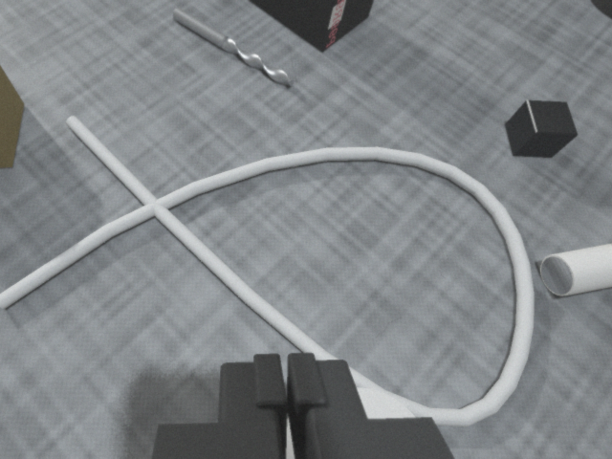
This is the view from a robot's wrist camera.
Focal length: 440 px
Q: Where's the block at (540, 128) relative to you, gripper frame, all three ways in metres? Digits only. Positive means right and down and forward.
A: +0.136, -0.041, +0.127
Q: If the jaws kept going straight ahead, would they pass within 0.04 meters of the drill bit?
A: No.
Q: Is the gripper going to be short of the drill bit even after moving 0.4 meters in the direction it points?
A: No.
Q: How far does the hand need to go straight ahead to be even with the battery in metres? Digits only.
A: 0.078
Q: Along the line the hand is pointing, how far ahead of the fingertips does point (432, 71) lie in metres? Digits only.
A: 0.182
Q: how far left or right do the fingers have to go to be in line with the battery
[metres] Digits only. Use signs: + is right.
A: +0.139
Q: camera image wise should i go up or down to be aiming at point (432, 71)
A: up
